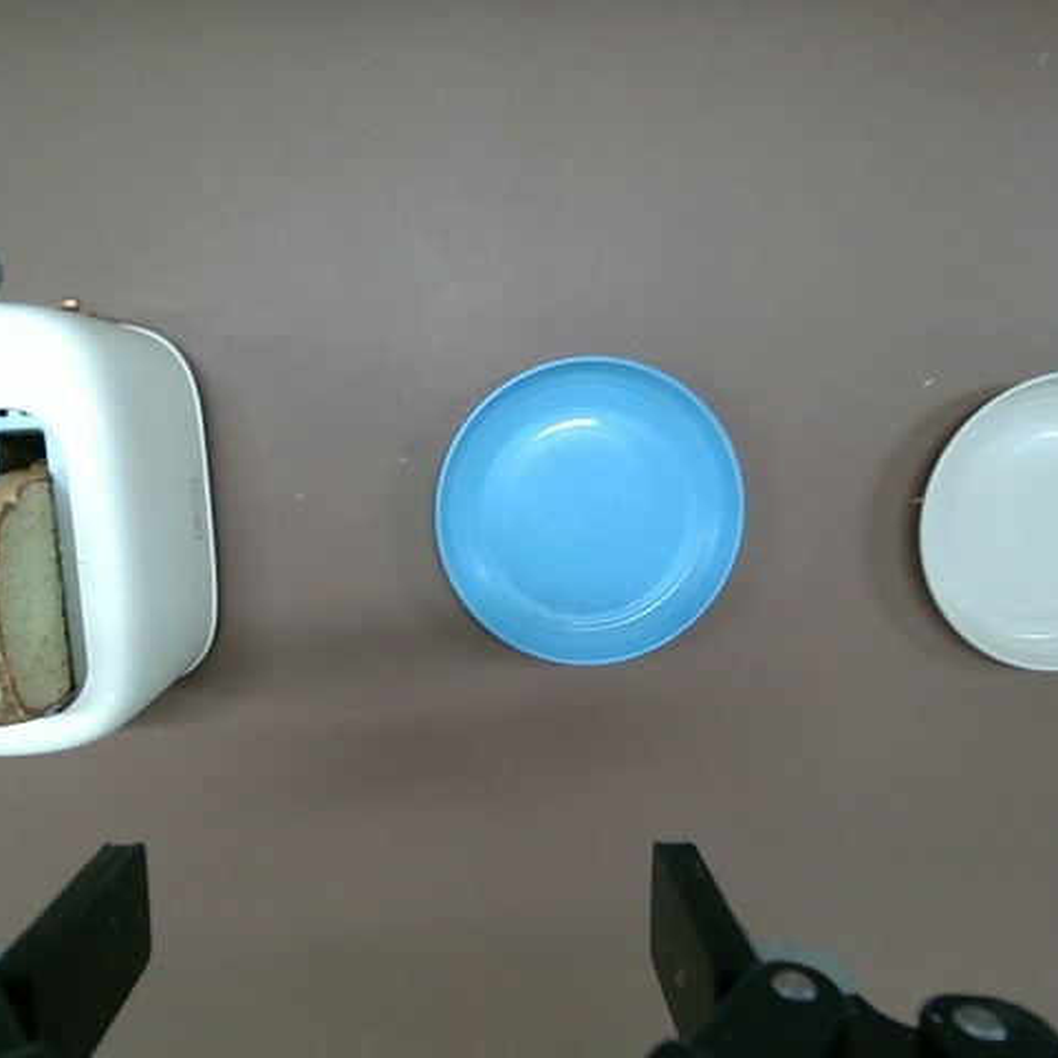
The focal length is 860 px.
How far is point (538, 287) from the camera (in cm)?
55.5
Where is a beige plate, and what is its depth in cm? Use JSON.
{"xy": [1050, 519], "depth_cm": 56.9}
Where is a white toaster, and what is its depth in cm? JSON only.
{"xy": [142, 510], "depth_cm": 43.5}
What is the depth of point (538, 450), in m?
0.561
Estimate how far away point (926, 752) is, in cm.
59.9
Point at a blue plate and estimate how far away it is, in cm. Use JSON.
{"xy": [589, 510], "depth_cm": 56.8}
